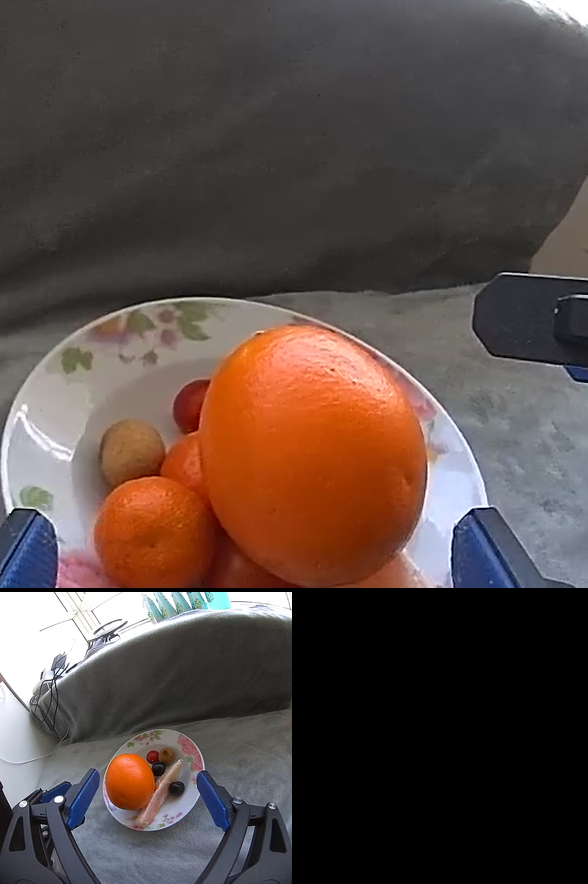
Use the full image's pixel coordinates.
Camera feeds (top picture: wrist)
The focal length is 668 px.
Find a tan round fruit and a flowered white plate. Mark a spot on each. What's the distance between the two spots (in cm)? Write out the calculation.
Tan round fruit: pixel (130, 451), depth ~ 22.9 cm
Flowered white plate: pixel (41, 432), depth ~ 22.5 cm
Gap in the image plane ~ 3.2 cm
Depth gap = 22.9 - 22.5 = 0.4 cm
Distance = sqrt(gap in the image plane**2 + depth gap**2) = sqrt(3.2**2 + 0.4**2) = 3.2 cm
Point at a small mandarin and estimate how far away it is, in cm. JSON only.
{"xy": [153, 534], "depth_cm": 18.5}
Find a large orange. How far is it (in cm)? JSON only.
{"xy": [312, 454], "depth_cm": 16.6}
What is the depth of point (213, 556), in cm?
19.8
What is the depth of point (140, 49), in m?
0.262
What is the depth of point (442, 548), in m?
0.231
